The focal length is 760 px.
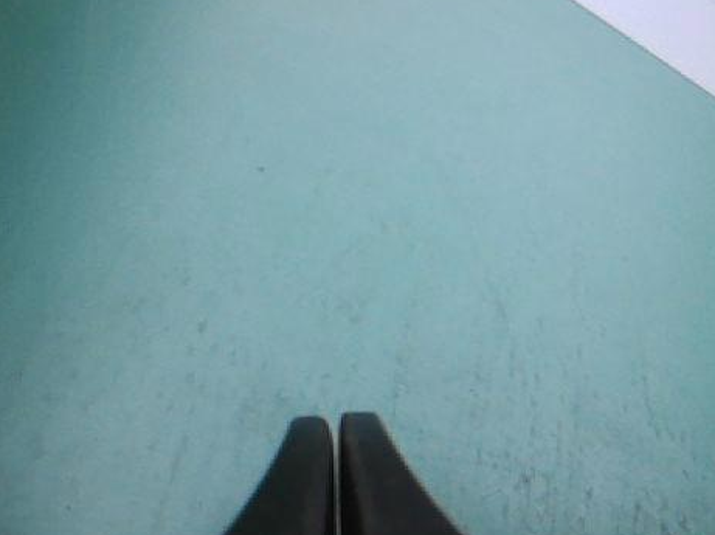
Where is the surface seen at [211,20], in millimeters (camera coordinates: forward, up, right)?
(382, 123, -73)

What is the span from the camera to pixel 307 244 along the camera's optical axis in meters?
0.361

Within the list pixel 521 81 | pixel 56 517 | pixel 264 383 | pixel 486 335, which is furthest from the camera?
pixel 521 81

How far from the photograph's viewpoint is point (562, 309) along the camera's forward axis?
439mm

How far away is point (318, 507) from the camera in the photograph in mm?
89

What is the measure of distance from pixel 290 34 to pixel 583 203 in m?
0.211

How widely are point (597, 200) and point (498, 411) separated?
0.591ft

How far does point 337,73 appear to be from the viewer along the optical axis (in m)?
0.415

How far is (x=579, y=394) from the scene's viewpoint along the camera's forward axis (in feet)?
1.375

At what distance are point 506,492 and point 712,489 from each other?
15.4 centimetres

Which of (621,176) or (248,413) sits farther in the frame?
(621,176)

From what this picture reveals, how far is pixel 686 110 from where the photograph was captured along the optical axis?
59.8 cm

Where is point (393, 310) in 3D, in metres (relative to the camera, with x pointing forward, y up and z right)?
(0.373, -0.021, 0.017)

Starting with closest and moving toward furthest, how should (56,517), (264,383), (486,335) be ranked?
(56,517) → (264,383) → (486,335)

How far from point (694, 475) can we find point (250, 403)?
10.75 inches

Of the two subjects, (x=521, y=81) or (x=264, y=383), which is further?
(x=521, y=81)

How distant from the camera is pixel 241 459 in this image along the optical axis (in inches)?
11.91

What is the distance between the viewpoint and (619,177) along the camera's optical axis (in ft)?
1.702

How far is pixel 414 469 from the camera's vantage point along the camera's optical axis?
34.5cm

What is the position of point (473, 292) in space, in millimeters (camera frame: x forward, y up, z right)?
(406, -13, 61)

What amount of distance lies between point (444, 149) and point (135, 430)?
0.786 feet

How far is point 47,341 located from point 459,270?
21.3 centimetres

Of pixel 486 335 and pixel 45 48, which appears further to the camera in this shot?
pixel 486 335
